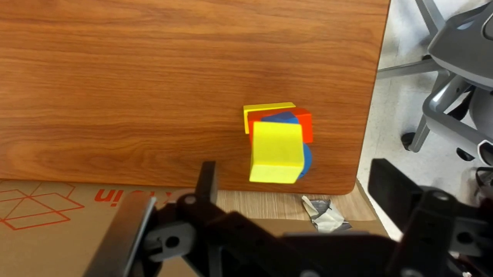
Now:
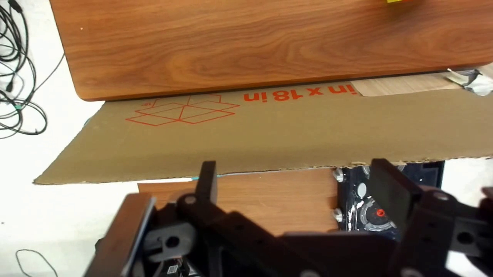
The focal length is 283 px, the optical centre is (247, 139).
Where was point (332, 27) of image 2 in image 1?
[189, 141]
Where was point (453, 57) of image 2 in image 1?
[308, 185]
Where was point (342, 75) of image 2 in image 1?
hidden
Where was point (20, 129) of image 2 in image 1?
out of view
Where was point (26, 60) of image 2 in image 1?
out of view
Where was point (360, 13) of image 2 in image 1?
[217, 132]
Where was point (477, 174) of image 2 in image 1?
out of view
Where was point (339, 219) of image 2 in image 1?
out of view
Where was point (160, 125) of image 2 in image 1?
out of view
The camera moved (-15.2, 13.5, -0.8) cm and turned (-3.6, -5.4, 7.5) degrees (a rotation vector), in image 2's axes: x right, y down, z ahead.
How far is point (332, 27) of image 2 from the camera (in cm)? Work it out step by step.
Match in image 1: (189, 141)
Lens distortion: small
Corrected for the turn = (189, 141) rotated by (3.6, 5.4, -7.5) degrees = (216, 129)
Disparity in x = 216 − 332 = -116 px
Pixels from centre = 216 − 247 = -31 px
Depth = (focal length × move right − pixels from centre × move ahead) ÷ disparity = (283 × (-15.2) − (-31) × (-0.8)) ÷ (-116) = (-4301.6 − 24.8) ÷ (-116) = -4326.4 ÷ (-116) = 37.3 cm
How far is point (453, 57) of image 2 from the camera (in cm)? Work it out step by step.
Match in image 1: (308, 185)
Lens distortion: small
Corrected for the turn = (308, 185) rotated by (3.6, 5.4, -7.5) degrees = (340, 158)
Disparity in x = 340 − 453 = -113 px
Pixels from centre = 340 − 247 = 93 px
Depth = (focal length × move right − pixels from centre × move ahead) ÷ disparity = (283 × (-15.2) − 93 × (-0.8)) ÷ (-113) = (-4301.6 − (-74.4)) ÷ (-113) = -4227.2 ÷ (-113) = 37.4 cm
